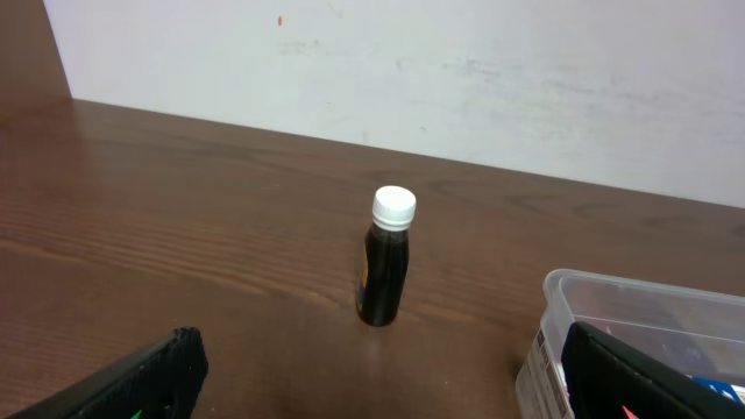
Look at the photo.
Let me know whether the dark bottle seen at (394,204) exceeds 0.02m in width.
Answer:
yes
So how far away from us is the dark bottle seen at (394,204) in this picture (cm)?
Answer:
around 26.0cm
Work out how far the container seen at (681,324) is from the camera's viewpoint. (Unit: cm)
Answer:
around 24.8cm
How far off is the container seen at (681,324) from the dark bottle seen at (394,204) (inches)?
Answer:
around 8.1in
